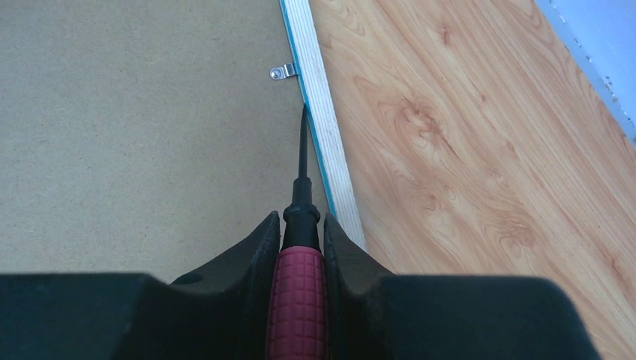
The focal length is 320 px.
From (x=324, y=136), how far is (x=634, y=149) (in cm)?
28.5

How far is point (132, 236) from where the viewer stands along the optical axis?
7.03 inches

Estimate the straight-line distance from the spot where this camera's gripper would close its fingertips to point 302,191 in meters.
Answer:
0.014

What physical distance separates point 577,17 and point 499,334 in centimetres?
34.8

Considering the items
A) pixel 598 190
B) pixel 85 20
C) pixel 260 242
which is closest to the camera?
pixel 260 242

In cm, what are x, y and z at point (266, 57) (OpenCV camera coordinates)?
(-3.1, -7.8, 20.7)

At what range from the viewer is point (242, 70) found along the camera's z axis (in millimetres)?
203

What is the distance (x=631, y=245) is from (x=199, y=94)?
0.371 m

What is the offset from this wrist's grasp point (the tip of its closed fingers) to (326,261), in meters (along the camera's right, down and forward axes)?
(0.009, 0.006, -0.051)

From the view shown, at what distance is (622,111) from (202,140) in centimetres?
35.0

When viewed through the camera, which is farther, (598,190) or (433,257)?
(598,190)

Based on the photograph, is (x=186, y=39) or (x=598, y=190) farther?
(x=598, y=190)

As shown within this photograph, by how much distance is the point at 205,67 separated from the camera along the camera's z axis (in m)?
0.196

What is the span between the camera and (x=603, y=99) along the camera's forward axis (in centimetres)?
27.6

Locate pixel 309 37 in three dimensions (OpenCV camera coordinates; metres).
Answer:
(-0.004, -0.091, 0.208)

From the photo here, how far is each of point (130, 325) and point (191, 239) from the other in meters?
0.160

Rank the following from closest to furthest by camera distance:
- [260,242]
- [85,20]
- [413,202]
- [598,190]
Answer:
[260,242] < [85,20] < [413,202] < [598,190]

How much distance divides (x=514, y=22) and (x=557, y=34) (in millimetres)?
44

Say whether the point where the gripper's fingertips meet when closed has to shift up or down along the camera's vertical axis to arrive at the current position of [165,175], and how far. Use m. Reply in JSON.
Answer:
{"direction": "up", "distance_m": 0.021}

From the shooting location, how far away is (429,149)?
23.5 cm

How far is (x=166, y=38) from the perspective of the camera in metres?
0.189

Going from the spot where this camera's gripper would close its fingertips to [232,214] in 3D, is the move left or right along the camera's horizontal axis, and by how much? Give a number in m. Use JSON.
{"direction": "left", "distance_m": 0.044}

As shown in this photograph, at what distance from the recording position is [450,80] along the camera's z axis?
0.241m

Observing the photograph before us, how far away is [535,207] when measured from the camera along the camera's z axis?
256mm

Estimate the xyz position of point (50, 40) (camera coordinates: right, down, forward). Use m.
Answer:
(-0.143, -0.075, 0.172)

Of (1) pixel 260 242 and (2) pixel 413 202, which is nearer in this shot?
(1) pixel 260 242

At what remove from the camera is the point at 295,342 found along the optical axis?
9.1 centimetres
